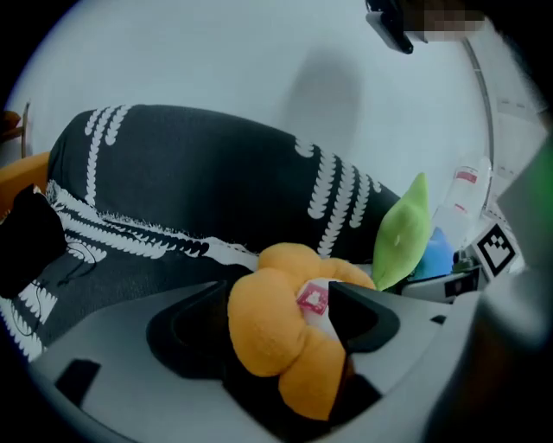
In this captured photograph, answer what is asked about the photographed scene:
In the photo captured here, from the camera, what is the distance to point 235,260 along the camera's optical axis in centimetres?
25.5

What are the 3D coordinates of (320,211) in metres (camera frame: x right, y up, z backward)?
(0.100, 0.026, -0.298)

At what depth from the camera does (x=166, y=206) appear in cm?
21.5

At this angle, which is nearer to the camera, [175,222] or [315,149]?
[175,222]

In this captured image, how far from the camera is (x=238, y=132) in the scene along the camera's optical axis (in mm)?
218

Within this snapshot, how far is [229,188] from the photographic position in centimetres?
24.1

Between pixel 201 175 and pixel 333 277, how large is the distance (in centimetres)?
32.2

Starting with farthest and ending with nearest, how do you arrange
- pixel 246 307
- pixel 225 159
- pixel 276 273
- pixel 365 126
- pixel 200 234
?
pixel 365 126, pixel 200 234, pixel 225 159, pixel 276 273, pixel 246 307

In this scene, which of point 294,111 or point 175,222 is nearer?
point 175,222

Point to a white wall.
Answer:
(260, 69)

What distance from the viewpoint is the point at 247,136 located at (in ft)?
0.735

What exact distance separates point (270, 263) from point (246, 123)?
27.7 centimetres

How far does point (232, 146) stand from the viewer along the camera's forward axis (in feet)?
0.724

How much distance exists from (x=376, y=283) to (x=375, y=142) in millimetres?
432

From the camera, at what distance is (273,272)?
18.4 cm

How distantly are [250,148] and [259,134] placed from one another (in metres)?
0.036

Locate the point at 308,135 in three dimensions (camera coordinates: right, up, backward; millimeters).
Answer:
(80, 228, -301)

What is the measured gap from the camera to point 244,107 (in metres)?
0.246
